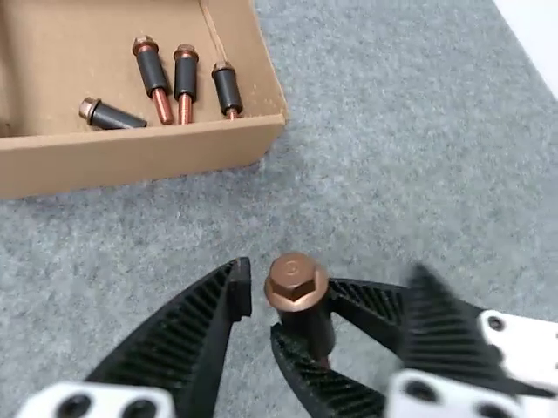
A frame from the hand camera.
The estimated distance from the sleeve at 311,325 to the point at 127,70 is 283 mm.
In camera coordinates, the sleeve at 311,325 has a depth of 138 mm.
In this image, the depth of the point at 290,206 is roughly 333 mm.
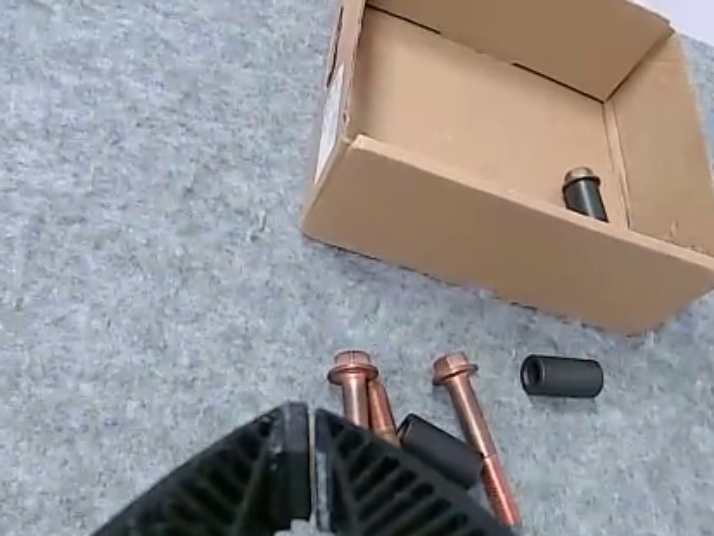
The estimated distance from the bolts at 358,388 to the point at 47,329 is 125 mm.
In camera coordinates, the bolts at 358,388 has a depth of 312 mm.
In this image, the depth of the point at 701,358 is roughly 404 mm.
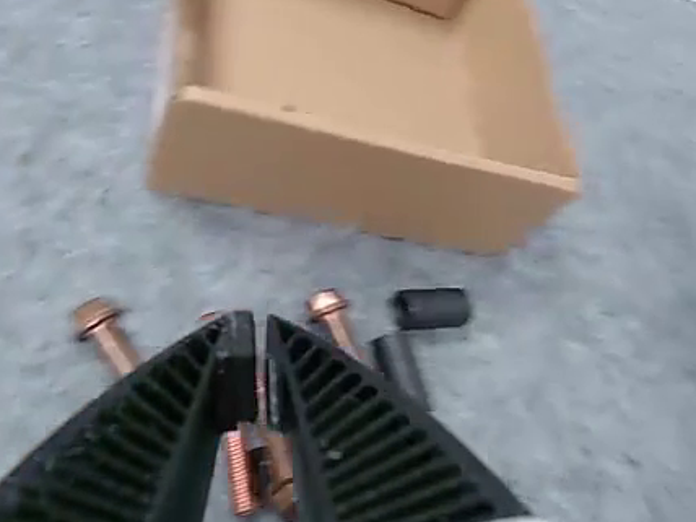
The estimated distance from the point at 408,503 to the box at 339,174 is 220 mm.
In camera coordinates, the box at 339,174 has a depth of 300 mm.
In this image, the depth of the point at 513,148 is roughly 362 mm.
